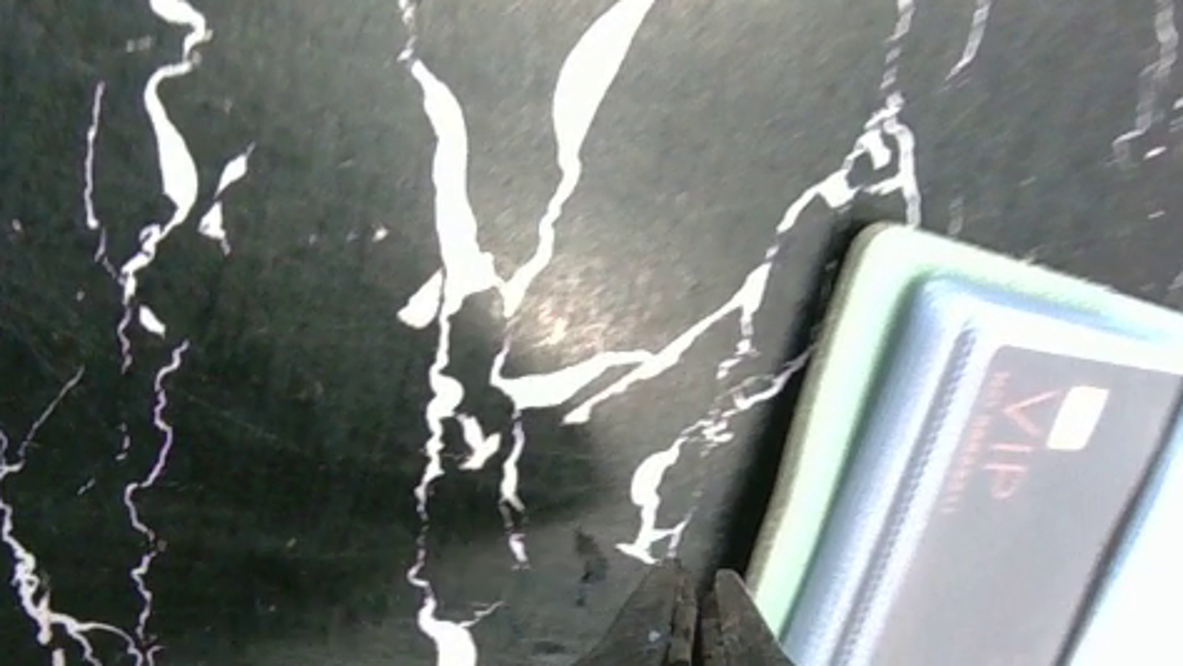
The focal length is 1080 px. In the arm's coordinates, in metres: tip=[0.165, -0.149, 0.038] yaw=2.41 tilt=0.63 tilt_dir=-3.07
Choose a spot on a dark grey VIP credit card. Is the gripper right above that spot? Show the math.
Dark grey VIP credit card: at (1014, 432)
Spot straight below the gripper: (630, 519)
Error right in the picture ≈ 0.059 m
Error up in the picture ≈ 0.010 m
Picture right, in the arm's axes = (cos(yaw), sin(yaw)) = (cos(2.41), sin(2.41)) = (-0.744, 0.668)
Picture up, in the arm's axes = (-sin(yaw), cos(yaw)) = (-0.668, -0.744)
Move = error right × picture right + error up × picture up = 0.059 × (-0.744, 0.668) + 0.010 × (-0.668, -0.744) = (-0.051, 0.032) m
Target = tip + move = (0.165, -0.149) + (-0.051, 0.032) = (0.114, -0.117) m
Length of the move = √((-0.051)² + 0.032²) = 0.060 m
Lined up (within 0.02 m)? 0.060 ≥ 0.02, so no
